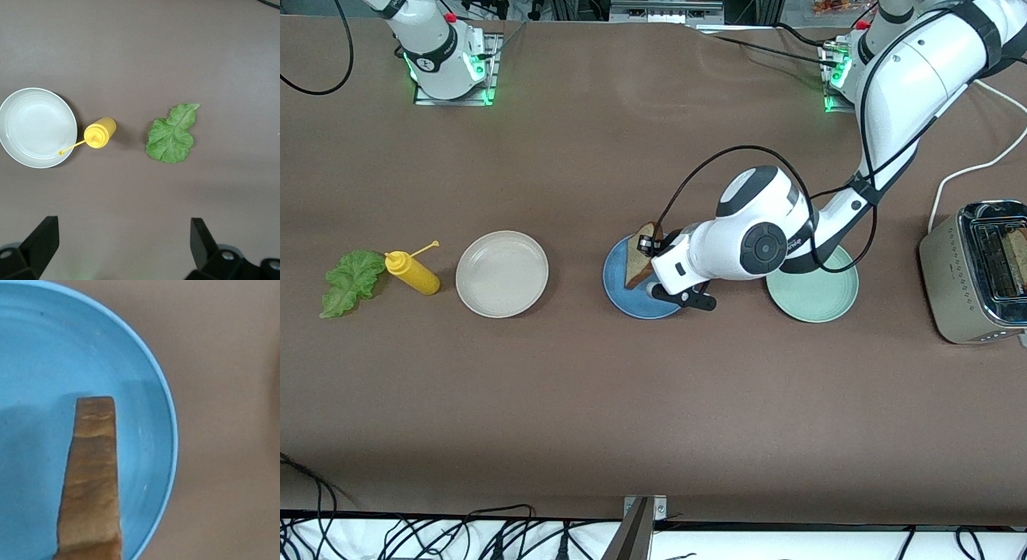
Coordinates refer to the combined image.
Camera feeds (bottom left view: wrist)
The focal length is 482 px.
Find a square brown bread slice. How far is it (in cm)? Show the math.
Location: (88, 532)
Opposite edges: (52, 558), (122, 558)
Size in the image = 122 − 52 = 70 px
True size ≈ 1.8 cm
Distance from the camera = focal length × true size / size in the image = 482 × 1.8 / 70 = 12.4 cm
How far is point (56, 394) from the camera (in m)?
0.260
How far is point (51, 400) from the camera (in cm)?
26.0
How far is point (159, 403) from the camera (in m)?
0.279
